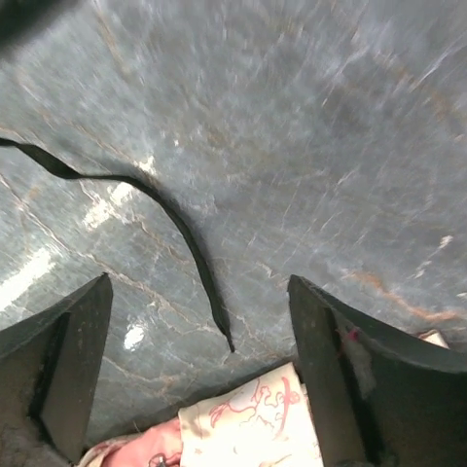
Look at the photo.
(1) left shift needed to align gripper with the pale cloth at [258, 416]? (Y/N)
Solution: N.
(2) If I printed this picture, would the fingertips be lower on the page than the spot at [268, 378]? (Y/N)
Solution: N.
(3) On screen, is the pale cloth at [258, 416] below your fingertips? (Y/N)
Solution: Y.
